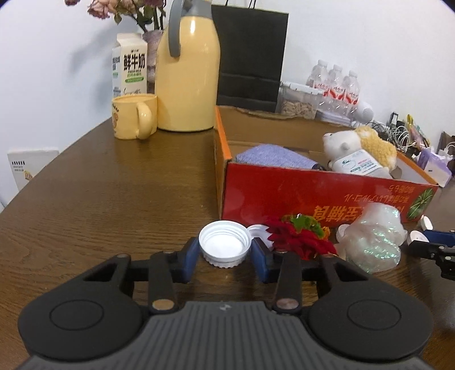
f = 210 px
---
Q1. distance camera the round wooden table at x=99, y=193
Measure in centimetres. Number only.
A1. 22.3

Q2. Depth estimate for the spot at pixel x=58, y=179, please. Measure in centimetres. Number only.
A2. 23.7

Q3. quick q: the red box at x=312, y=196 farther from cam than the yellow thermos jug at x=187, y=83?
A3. no

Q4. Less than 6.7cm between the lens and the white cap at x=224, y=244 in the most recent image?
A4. no

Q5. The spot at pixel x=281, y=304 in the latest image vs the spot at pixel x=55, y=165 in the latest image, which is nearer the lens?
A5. spot at pixel x=281, y=304 in the latest image

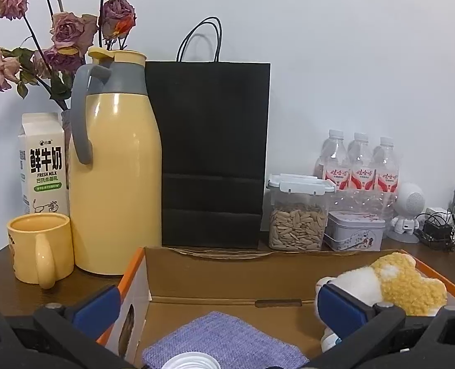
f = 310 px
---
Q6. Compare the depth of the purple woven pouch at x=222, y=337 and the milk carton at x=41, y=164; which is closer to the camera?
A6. purple woven pouch

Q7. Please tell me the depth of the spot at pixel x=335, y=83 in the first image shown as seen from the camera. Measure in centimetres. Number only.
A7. 56.9

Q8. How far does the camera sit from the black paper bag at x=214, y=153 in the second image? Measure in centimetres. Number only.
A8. 52.0

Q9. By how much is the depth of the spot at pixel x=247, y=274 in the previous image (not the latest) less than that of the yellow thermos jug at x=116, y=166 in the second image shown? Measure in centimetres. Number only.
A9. 21.9

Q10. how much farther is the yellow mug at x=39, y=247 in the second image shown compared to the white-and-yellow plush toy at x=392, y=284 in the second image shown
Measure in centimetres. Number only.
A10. 6.1

